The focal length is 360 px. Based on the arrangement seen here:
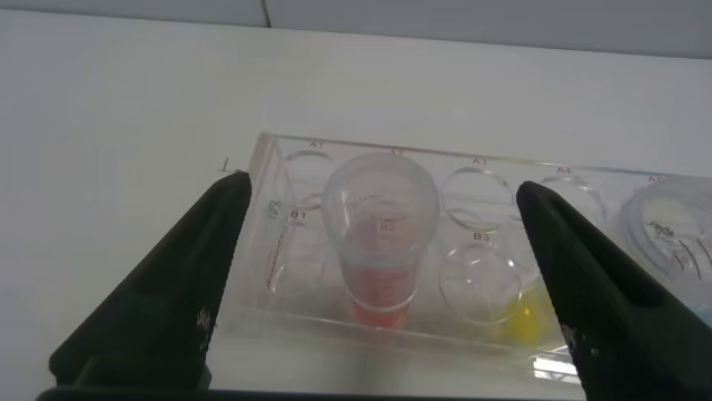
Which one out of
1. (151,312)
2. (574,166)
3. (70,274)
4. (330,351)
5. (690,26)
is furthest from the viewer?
(690,26)

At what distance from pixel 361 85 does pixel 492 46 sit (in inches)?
4.81

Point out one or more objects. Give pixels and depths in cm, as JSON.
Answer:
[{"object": "rack", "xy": [467, 267], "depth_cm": 19.1}]

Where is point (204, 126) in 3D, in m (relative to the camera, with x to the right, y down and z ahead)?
(-0.109, -0.057, 0.263)

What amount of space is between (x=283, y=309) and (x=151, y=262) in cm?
12.2

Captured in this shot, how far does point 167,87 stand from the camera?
285 mm

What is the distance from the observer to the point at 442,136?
0.839 feet

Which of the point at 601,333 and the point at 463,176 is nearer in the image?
the point at 601,333

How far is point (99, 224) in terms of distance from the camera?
0.225 m

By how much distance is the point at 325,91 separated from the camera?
0.277 m

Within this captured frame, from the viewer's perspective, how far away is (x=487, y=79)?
0.932 feet

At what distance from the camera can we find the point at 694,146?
247mm

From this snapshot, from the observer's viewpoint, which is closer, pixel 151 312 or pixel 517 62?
pixel 151 312

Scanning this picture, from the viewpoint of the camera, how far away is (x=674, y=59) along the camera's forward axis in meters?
0.292

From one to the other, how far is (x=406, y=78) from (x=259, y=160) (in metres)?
0.132

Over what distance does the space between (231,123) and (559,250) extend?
232 millimetres

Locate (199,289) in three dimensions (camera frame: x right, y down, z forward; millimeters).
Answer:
(-36, 20, 83)

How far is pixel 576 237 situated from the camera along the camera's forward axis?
9.1cm
